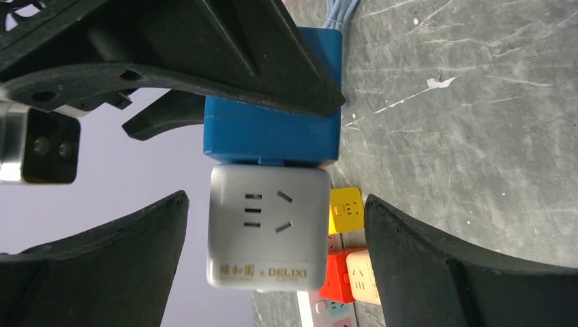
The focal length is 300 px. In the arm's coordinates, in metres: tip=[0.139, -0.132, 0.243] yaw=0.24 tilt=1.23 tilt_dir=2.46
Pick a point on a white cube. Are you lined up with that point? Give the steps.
White cube: pixel (269, 228)
Going straight down, the gripper lands at: (276, 199)
Gap right in the picture ~ 0.013 m (measured parallel to the ground, though from here the point appears left of the landing spot)
Gap up in the picture ~ -0.010 m
Picture right, in the arm's axes = (cos(yaw), sin(yaw)) = (cos(0.24), sin(0.24)) = (0.971, 0.238)
Picture up, in the arm's axes = (-sin(yaw), cos(yaw)) = (-0.238, 0.971)
Move = gap right * picture right + gap up * picture up = 0.013 * (0.971, 0.238) + (-0.010) * (-0.238, 0.971) = (0.015, -0.007) m
New position = tip + move = (0.139, -0.132) + (0.015, -0.007) = (0.154, -0.139) m
Distance to move = sqrt(0.015**2 + (-0.007)**2) = 0.017 m
Lined up (within 0.02 m)? 0.017 < 0.02, so yes
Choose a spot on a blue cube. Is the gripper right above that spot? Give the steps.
Blue cube: pixel (272, 126)
Going straight down, the gripper lands at: (276, 199)
Gap right in the picture ~ 0.019 m
Gap up in the picture ~ 0.035 m
Picture right, in the arm's axes = (cos(yaw), sin(yaw)) = (cos(0.24), sin(0.24)) = (0.971, 0.238)
Picture up, in the arm's axes = (-sin(yaw), cos(yaw)) = (-0.238, 0.971)
Move = gap right * picture right + gap up * picture up = 0.019 * (0.971, 0.238) + 0.035 * (-0.238, 0.971) = (0.010, 0.039) m
New position = tip + move = (0.139, -0.132) + (0.010, 0.039) = (0.149, -0.093) m
Distance to move = sqrt(0.010**2 + 0.039**2) = 0.040 m
Lined up (within 0.02 m)? 0.040 >= 0.02, so no
